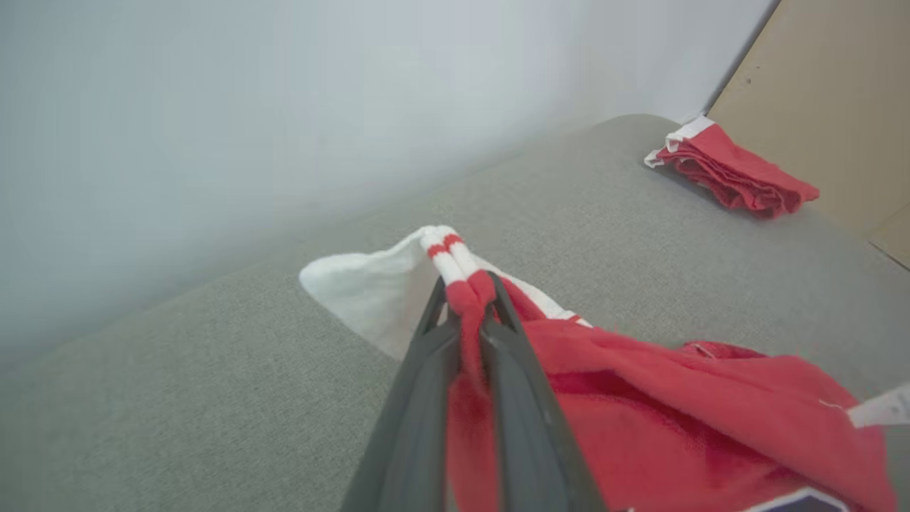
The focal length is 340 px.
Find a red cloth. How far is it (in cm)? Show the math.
Location: (750, 185)
Endpoints: (682, 140), (793, 211)
Apparent size = sqrt((793 - 682)^2 + (211 - 140)^2) = 132 px
Actual size: about 13.4 cm
Distance = focal length * actual size / apparent size = 340 * 13.4 / 132 = 34.5 cm
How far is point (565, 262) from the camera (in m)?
0.30
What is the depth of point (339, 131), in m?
0.40
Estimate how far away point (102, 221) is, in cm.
30.8
